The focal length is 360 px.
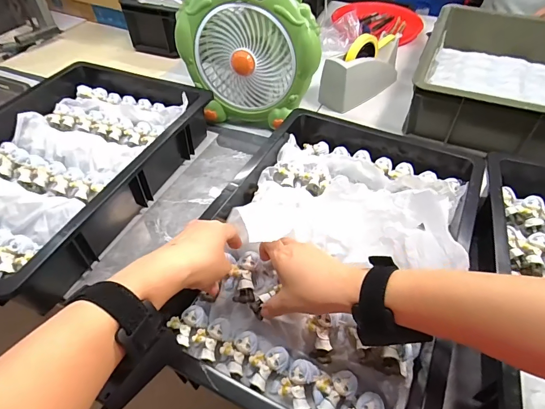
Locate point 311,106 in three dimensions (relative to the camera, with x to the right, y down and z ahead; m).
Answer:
(0.086, -0.216, 0.789)

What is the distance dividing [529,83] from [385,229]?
1.974ft

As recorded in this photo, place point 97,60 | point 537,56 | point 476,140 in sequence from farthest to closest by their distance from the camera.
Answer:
1. point 97,60
2. point 537,56
3. point 476,140

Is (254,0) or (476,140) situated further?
(476,140)

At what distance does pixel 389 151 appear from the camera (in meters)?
0.600

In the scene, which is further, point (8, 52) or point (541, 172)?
point (8, 52)

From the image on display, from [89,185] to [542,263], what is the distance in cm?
63.7

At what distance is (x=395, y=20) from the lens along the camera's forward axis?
1006 millimetres

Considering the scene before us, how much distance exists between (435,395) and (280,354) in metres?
0.160

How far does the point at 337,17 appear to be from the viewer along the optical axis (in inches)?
38.36

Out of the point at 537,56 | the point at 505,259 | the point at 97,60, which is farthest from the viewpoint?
the point at 97,60

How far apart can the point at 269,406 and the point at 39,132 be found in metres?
0.576

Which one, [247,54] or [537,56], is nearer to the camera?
[247,54]

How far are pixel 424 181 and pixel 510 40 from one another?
1.694ft

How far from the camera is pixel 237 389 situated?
31.2 cm

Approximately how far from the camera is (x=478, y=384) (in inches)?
15.68

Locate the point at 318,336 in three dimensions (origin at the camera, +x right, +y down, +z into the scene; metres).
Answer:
(0.052, 0.149, 0.397)

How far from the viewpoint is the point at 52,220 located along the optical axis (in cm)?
48.9

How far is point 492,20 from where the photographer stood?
2.529ft

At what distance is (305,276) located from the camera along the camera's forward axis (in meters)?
0.340

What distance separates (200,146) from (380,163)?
33.6 cm

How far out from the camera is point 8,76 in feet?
2.833

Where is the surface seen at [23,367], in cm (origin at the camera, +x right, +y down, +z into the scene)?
(-13.8, 9.1, 20.1)
